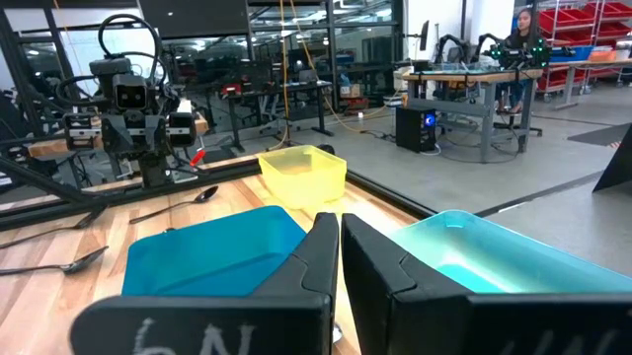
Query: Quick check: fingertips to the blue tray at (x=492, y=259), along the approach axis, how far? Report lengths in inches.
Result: 7.9
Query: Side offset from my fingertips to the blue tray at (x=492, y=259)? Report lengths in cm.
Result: right 18.4
